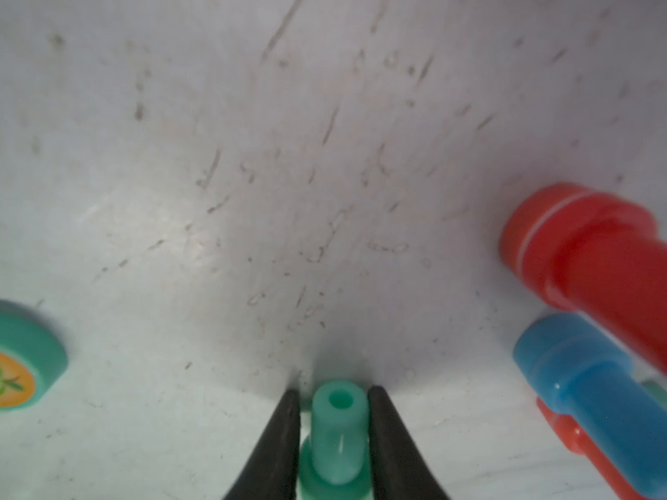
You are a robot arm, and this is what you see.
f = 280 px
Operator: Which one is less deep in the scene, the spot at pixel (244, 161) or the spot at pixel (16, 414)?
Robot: spot at pixel (244, 161)
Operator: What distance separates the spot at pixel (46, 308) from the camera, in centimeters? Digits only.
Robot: 7.0
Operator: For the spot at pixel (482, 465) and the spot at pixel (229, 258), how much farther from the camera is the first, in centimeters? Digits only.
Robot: 6.6
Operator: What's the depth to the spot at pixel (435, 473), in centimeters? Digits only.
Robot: 13.4
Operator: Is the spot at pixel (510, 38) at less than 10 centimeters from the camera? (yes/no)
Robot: Yes
